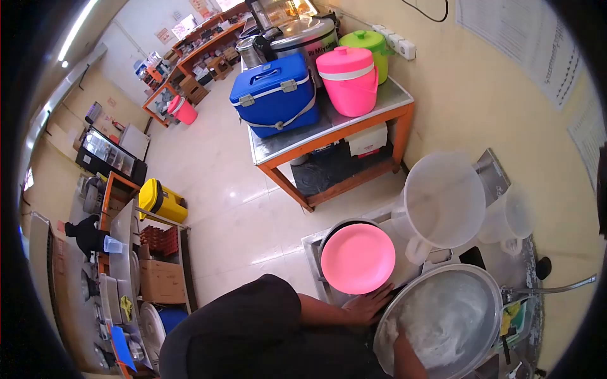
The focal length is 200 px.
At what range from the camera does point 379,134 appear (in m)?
1.280

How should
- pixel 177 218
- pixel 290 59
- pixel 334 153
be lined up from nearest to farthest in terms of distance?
pixel 290 59, pixel 334 153, pixel 177 218

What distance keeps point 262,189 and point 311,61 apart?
4.498 ft

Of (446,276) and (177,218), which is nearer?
(446,276)

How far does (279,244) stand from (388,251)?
124.7 cm

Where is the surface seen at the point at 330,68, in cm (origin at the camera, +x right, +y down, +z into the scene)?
(4.5, -44.8, 61.6)

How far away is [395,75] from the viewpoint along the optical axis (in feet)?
3.142

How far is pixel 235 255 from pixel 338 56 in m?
1.746

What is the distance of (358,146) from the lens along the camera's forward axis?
52.41 inches

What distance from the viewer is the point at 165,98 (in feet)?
11.645

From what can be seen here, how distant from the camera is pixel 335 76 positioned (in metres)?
0.618

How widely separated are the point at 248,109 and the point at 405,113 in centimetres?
74.0

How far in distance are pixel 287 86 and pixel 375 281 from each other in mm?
691

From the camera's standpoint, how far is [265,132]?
843 mm

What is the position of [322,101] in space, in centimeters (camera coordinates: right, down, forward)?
(2.2, -42.6, 87.2)

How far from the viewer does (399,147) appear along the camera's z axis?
3.884 feet

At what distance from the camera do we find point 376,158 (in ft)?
5.000

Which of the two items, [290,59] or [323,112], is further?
[323,112]

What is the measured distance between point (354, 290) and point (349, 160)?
3.908 ft

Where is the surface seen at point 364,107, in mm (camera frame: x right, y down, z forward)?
(189, -338, 735)

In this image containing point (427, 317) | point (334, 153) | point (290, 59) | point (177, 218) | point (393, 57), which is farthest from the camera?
point (177, 218)

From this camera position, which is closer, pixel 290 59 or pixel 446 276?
pixel 446 276

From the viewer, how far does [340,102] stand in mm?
742
